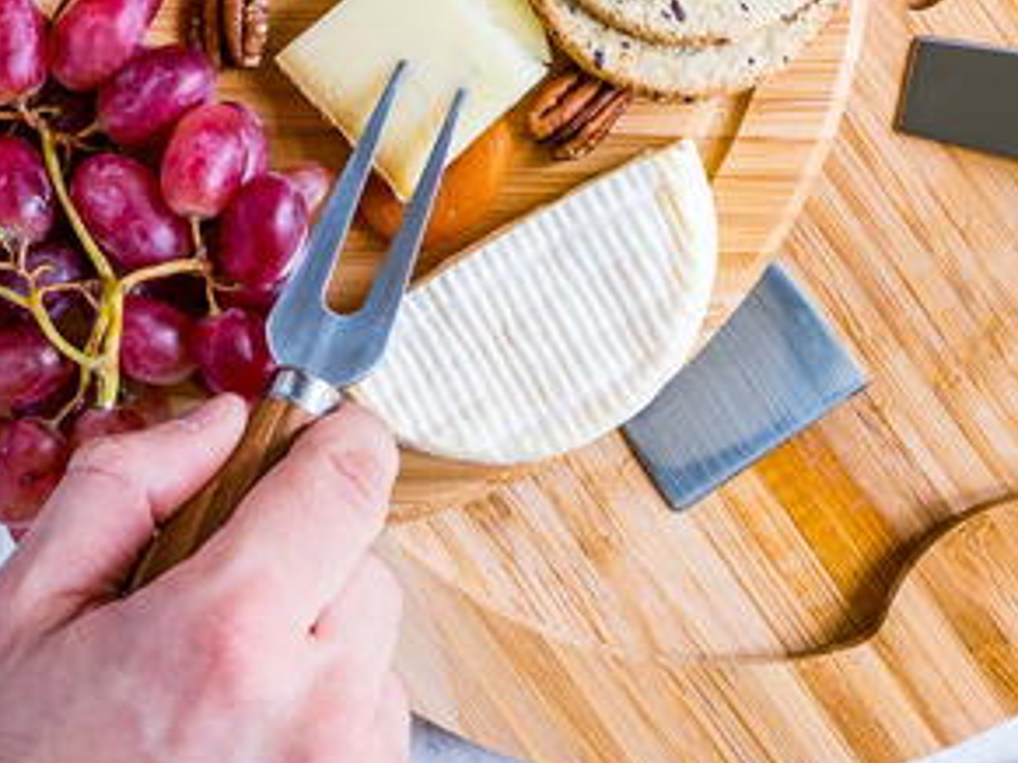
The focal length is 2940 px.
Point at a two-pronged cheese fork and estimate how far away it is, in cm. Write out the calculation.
Pixel: (313, 337)
Edge pixels: (145, 582), (460, 92)
Apparent size = √((460 − 145)² + (582 − 92)²) = 583 px
Actual size ≈ 10.1 cm
Depth = focal length × actual size ÷ apparent size = 2940 × 10.1 ÷ 583 = 50.9 cm
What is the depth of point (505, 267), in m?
0.59
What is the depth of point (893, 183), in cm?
63.0
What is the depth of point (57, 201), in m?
0.57
